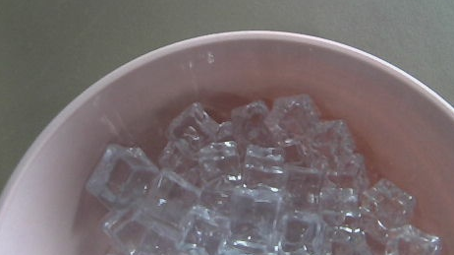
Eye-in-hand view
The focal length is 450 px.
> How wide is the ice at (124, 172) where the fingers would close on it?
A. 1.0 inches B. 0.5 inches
A.
